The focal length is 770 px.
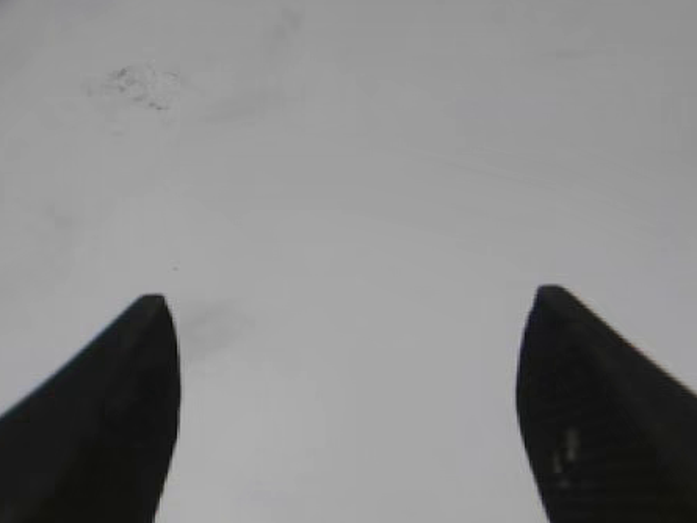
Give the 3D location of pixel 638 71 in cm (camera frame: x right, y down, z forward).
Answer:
(17.3, -11.4, 45.2)

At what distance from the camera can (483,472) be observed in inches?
13.08

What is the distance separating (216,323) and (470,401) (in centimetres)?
12.7

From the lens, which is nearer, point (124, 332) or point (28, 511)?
point (28, 511)

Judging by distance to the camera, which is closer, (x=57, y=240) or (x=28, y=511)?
(x=28, y=511)

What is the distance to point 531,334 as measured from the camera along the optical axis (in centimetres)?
11.7

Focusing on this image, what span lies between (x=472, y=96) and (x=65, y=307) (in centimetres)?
25.4

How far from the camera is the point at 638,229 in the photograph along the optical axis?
0.392m

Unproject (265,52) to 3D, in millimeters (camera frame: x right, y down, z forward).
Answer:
(-54, -135, 486)

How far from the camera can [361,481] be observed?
334 millimetres

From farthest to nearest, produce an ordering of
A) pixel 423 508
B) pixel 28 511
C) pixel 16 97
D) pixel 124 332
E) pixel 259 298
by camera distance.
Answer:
pixel 16 97 > pixel 259 298 > pixel 423 508 > pixel 124 332 > pixel 28 511

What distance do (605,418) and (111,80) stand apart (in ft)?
1.475

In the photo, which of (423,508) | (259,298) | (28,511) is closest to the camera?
(28,511)

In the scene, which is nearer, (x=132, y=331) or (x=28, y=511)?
(x=28, y=511)

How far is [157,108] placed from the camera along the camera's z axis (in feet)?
1.525

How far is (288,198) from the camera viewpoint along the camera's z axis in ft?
1.375

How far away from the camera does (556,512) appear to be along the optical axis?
111 millimetres

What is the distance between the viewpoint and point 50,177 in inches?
17.36

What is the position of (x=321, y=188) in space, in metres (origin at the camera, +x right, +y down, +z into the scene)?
(-0.015, -0.040, 0.421)

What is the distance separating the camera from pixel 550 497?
0.113 metres

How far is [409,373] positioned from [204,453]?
0.318ft

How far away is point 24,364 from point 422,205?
21.2cm

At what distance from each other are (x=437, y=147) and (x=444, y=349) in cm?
12.5
